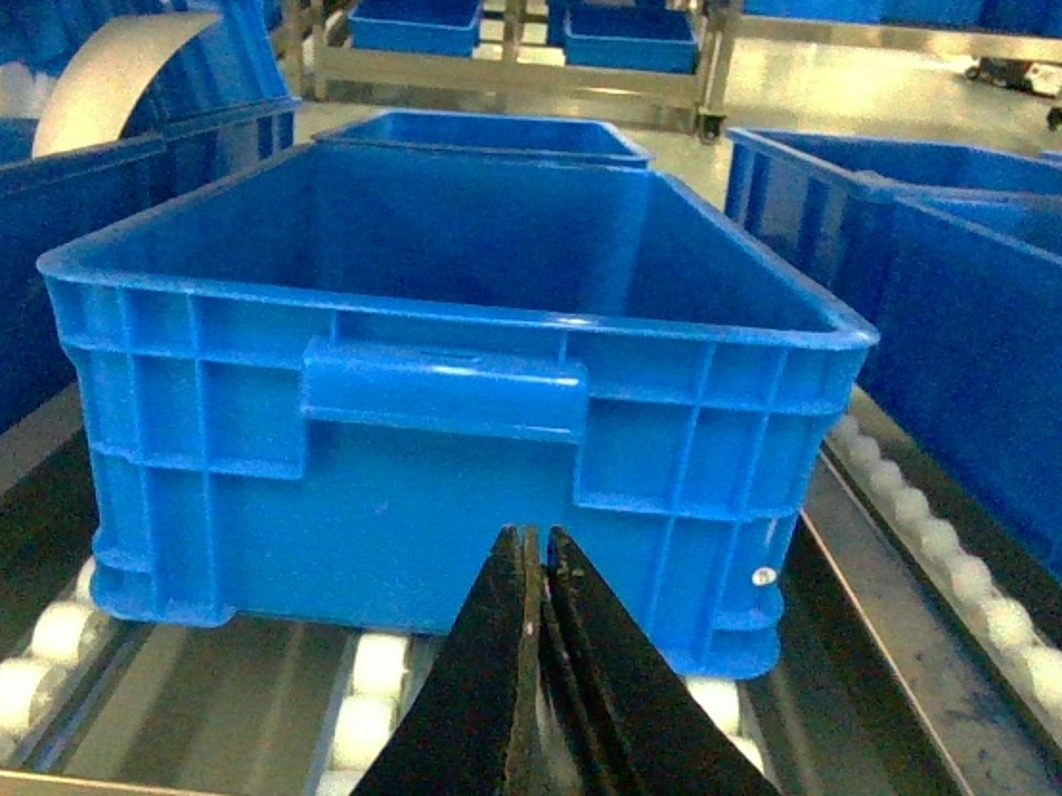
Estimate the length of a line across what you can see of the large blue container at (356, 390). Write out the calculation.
Real size ≈ 29.5 cm
Edge pixels: (75, 363), (822, 435)
Size in the image = √((822 − 75)² + (435 − 363)²) = 750 px
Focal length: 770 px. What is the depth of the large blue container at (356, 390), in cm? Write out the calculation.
Distance = focal length × real size / size in the image = 770 × 29.5 / 750 = 30.3 cm
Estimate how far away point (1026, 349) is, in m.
0.471
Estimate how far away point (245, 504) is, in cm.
32.4
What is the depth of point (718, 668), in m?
0.338
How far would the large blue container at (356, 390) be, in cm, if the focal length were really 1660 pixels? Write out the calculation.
Distance = focal length × real size / size in the image = 1660 × 29.5 / 750 = 65.3 cm
